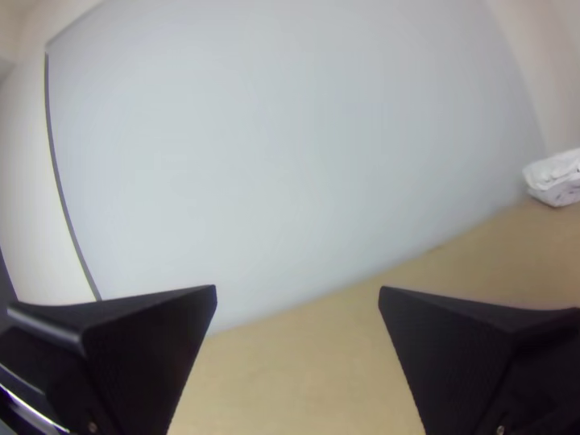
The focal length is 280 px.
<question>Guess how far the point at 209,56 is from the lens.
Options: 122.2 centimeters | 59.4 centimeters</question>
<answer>59.4 centimeters</answer>
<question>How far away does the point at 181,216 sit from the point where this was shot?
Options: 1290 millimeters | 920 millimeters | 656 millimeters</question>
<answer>656 millimeters</answer>
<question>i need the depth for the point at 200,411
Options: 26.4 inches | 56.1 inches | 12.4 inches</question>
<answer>12.4 inches</answer>
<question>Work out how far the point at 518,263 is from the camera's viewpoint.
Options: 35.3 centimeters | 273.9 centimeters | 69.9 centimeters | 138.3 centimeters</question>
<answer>35.3 centimeters</answer>
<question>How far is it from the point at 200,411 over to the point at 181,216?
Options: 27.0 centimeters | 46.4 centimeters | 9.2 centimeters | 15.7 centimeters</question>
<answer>46.4 centimeters</answer>
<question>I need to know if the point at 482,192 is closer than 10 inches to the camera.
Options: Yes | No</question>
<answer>No</answer>
